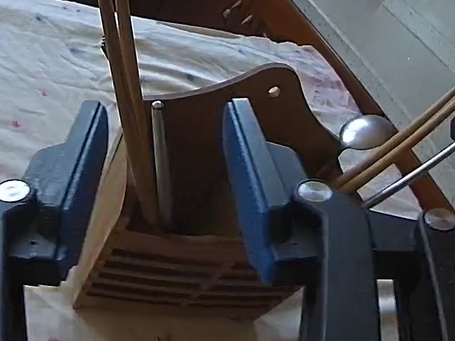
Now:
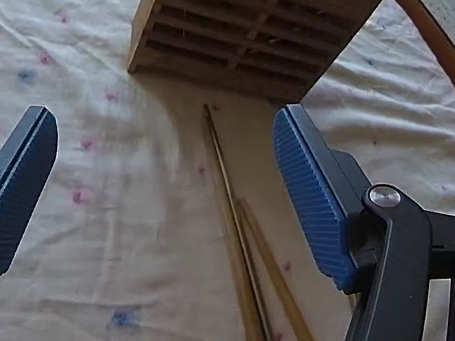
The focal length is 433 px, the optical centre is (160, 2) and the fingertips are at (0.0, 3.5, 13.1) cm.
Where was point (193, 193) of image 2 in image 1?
out of view
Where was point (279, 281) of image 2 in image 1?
out of view
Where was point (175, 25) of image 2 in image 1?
[117, 284]
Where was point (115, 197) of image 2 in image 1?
out of view
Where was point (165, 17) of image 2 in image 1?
[105, 280]
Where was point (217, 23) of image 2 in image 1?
[165, 282]
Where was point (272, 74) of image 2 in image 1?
[230, 305]
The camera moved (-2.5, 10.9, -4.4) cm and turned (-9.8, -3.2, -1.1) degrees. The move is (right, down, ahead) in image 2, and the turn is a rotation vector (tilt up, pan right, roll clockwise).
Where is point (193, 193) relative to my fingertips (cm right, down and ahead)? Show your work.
In image 1: out of view, so can't triangulate
Depth by eye ≈ 24.4 cm
Right of the camera ≈ 2.0 cm
Down from the camera ≈ 11.7 cm
Offset = (right, down, depth) - fingertips = (2.0, 11.7, 24.4) - (0.0, 3.5, 13.1) = (2.0, 8.2, 11.3) cm
Between the fingers? no
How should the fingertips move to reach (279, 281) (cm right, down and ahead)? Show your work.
In image 1: out of view, so can't triangulate
Depth by eye ≈ 21.0 cm
Right of the camera ≈ 7.1 cm
Down from the camera ≈ 16.5 cm
Offset = (right, down, depth) - fingertips = (7.1, 16.5, 21.0) - (0.0, 3.5, 13.1) = (7.1, 13.0, 7.9) cm
Between the fingers? no
